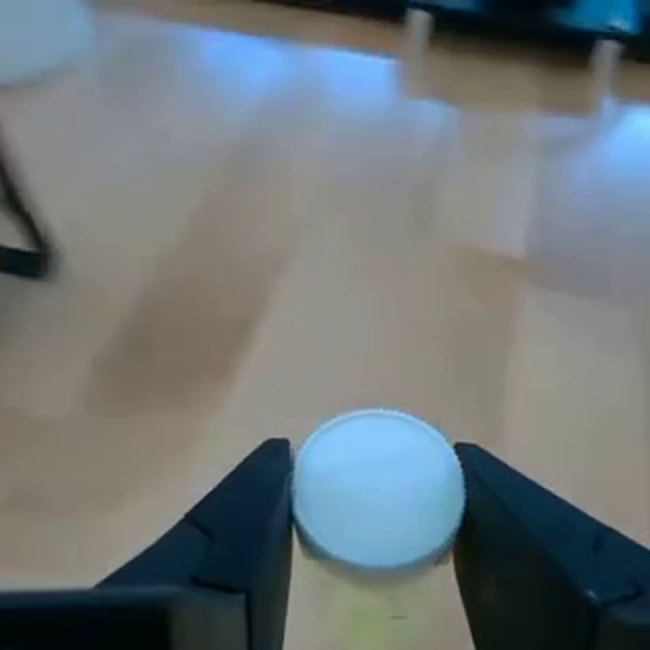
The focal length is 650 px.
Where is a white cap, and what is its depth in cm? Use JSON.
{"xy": [381, 493], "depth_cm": 9.1}
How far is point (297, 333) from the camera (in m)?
0.237
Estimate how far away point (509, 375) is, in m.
0.228
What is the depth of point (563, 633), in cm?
6.3
